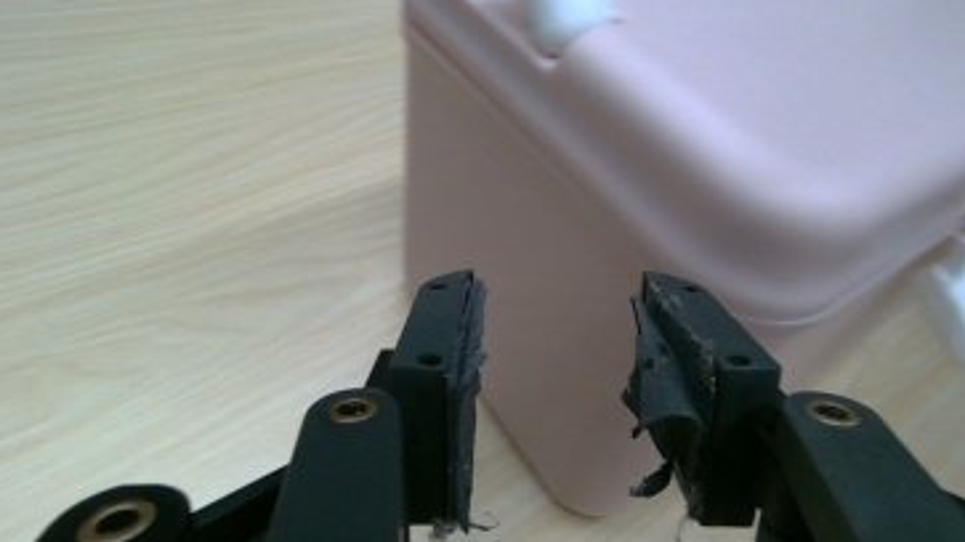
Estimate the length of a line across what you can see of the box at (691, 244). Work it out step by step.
Actual size ≈ 17.6 cm
Edge pixels: (408, 244), (939, 244)
Size in the image = 939 − 408 = 531 px
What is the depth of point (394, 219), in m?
0.30
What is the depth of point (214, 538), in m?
0.06
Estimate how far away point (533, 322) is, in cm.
18.4
